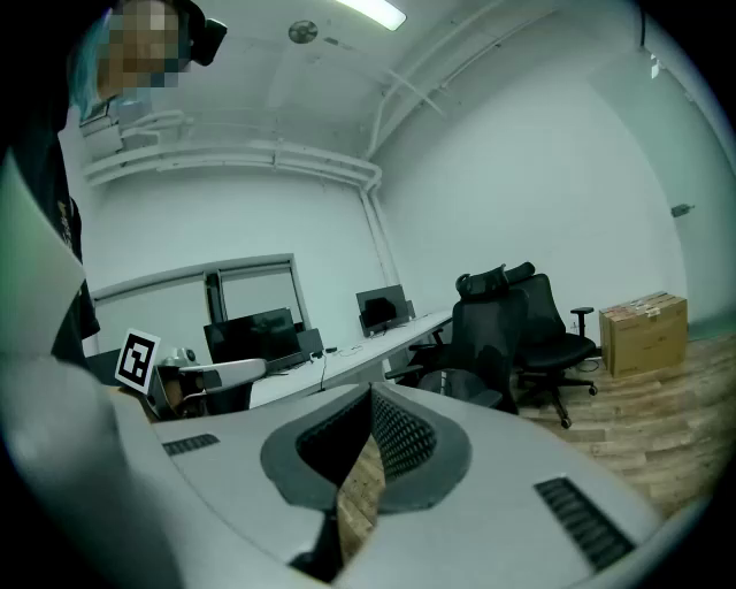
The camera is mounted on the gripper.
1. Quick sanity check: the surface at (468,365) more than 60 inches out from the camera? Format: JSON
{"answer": false}
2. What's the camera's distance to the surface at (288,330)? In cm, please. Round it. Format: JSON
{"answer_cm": 125}
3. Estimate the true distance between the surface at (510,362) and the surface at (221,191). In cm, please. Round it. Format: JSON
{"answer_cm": 276}
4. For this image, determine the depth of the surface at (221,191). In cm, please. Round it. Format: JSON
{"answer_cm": 136}
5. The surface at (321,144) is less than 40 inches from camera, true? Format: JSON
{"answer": false}
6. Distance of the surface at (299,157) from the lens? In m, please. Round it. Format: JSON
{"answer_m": 1.71}
